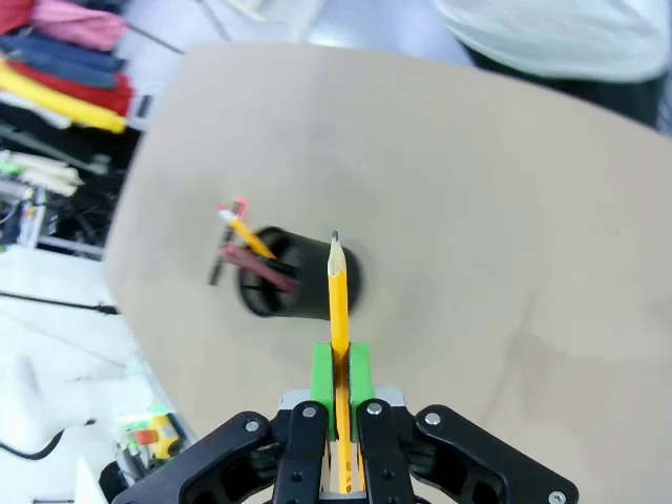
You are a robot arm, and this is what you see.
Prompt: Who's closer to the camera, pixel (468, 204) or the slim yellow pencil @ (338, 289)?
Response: the slim yellow pencil @ (338, 289)

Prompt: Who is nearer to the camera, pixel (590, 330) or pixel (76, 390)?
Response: pixel (590, 330)

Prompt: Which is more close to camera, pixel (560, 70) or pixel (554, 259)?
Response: pixel (554, 259)

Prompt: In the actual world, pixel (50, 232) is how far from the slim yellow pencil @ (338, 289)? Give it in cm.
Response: 352.0 centimeters

